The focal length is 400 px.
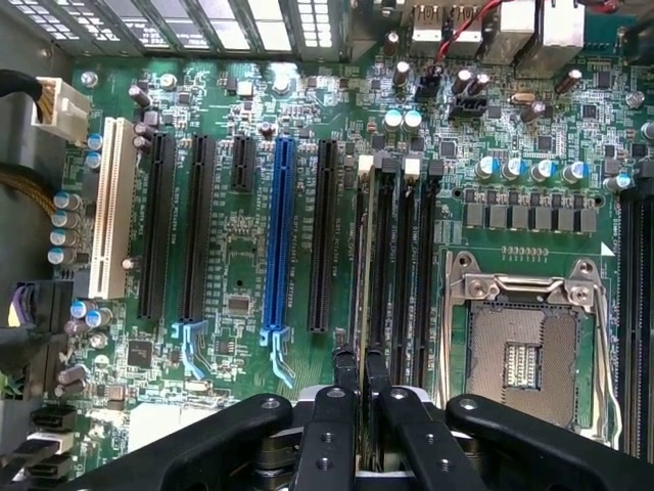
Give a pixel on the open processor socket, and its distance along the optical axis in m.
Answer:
(520, 353), 0.188 m

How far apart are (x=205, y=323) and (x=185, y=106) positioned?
11.1cm

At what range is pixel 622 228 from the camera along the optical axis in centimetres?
19.0

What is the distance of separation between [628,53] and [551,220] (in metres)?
0.091

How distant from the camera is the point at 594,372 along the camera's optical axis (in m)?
0.186

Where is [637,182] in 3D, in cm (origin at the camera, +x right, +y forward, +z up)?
(14.9, 19.1, 3.2)

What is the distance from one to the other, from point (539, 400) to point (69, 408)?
0.227 metres

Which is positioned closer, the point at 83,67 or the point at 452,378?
the point at 452,378

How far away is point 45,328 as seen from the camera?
18.5 centimetres

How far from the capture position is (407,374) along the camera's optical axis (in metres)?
0.188

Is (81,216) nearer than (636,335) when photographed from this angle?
No

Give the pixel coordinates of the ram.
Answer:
(359, 265)

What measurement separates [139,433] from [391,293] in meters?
0.136

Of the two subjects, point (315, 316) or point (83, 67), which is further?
point (83, 67)

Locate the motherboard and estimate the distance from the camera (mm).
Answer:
(235, 271), 199 mm

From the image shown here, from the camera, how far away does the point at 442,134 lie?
19.8cm

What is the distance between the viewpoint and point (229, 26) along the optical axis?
7.08 inches

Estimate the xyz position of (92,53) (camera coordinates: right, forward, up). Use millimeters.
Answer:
(-122, 208, 103)

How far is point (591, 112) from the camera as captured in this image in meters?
0.194

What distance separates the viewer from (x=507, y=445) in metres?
0.091
